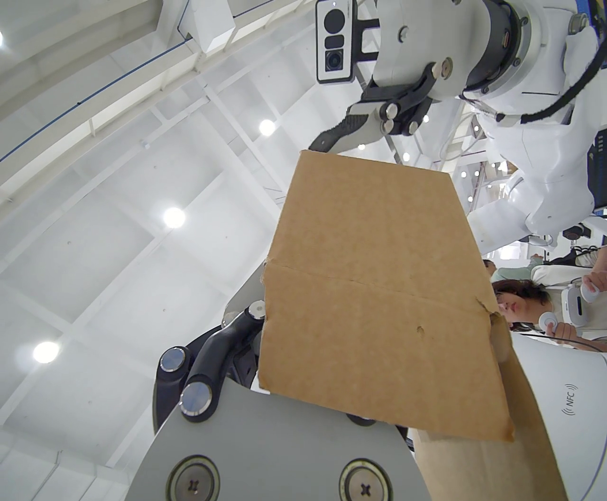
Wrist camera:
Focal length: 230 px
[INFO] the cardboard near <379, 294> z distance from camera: 0.07 metres.
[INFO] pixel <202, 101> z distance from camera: 3.48 metres.
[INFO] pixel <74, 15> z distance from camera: 2.22 metres.
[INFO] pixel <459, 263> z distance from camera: 0.08 metres.
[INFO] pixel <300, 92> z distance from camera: 4.24 metres.
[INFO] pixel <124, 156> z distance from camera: 3.13 metres.
